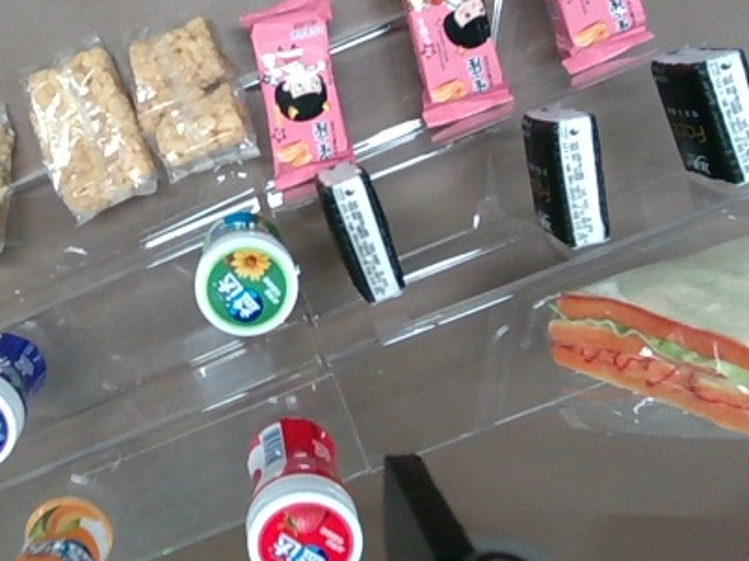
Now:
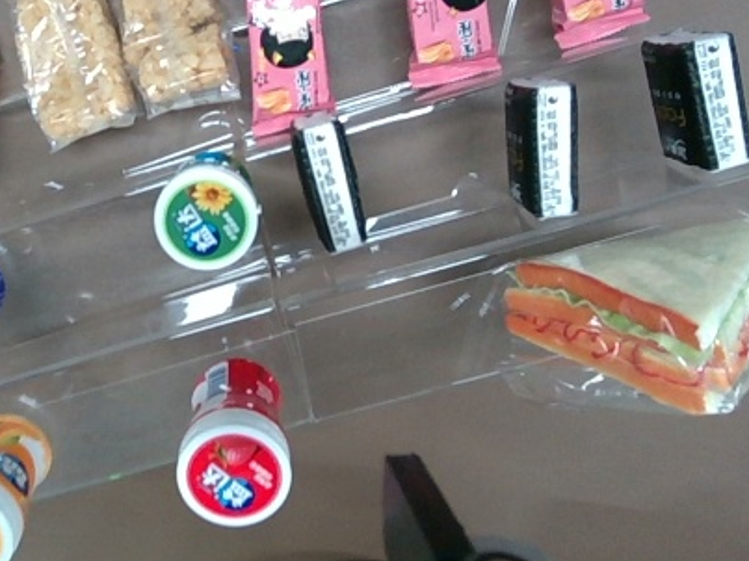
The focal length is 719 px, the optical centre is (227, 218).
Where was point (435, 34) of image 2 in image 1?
[446, 73]
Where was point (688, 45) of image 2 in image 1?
[700, 65]
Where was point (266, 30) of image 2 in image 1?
[280, 86]
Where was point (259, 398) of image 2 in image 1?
[318, 458]
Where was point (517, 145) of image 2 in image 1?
[542, 177]
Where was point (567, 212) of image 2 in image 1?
[600, 239]
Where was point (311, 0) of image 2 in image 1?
[321, 53]
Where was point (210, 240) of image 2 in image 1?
[253, 306]
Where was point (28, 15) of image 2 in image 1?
[41, 93]
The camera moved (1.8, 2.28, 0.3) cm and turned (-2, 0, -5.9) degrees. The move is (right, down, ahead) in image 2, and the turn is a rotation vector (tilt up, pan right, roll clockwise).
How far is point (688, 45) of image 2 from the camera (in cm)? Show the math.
Match in image 1: (700, 65)
Lens distortion: small
With the camera's turn undone = (700, 65) rotated by (2, 0, 5.9) degrees = (718, 89)
Disparity in y = 89 - 45 = 44 px
Pixels from centre = 89 - 218 = -129 px
Depth = (focal length * move down - pixels from centre * move ahead) / disparity = (719 * 2.28 - (-129) * 0.3) / 44 = (1639.32 - (-38.7)) / 44 = 1678.02 / 44 = 38.1 cm
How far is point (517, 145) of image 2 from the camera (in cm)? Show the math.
Match in image 1: (542, 177)
Lens distortion: small
With the camera's turn undone = (542, 177) rotated by (2, 0, 5.9) degrees = (546, 185)
Disparity in y = 185 - 145 = 40 px
Pixels from centre = 185 - 218 = -33 px
Depth = (focal length * move down - pixels from centre * move ahead) / disparity = (719 * 2.28 - (-33) * 0.3) / 40 = (1639.32 - (-9.9)) / 40 = 1649.22 / 40 = 41.2 cm
